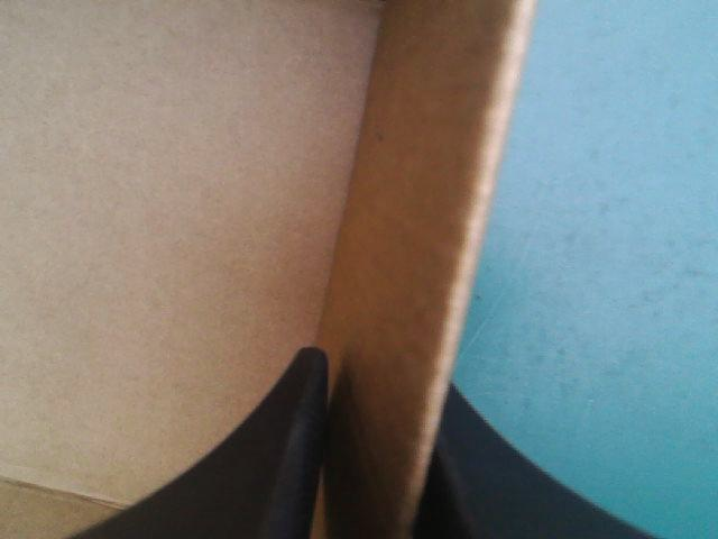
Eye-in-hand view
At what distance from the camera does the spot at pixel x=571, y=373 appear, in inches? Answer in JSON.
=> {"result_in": 7.1}
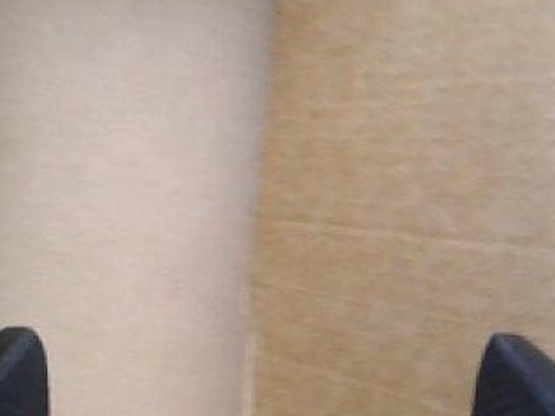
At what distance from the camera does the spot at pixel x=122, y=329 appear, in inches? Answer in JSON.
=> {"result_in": 12.2}
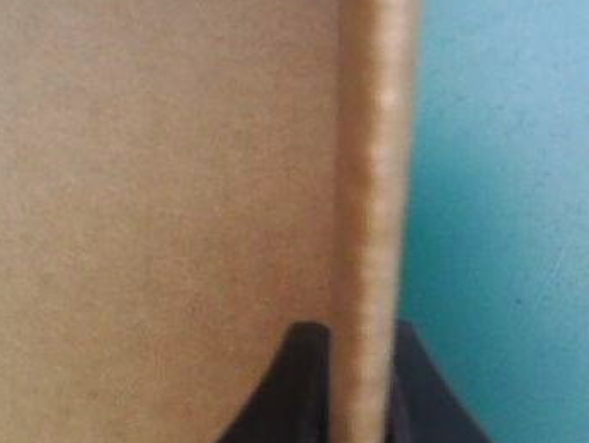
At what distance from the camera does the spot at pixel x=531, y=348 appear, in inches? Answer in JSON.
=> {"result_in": 12.3}
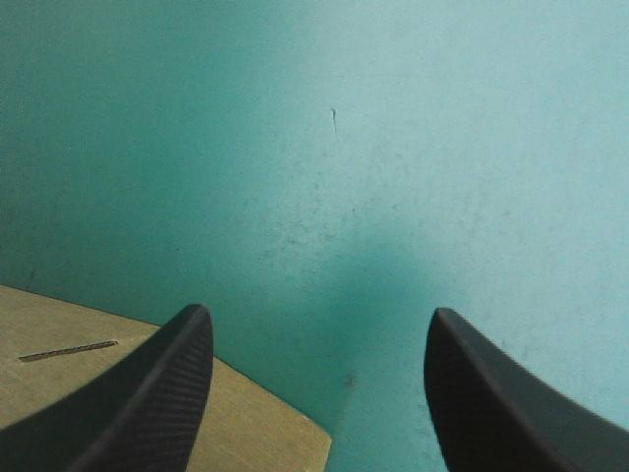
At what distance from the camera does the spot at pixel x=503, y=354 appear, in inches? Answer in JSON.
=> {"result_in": 3.8}
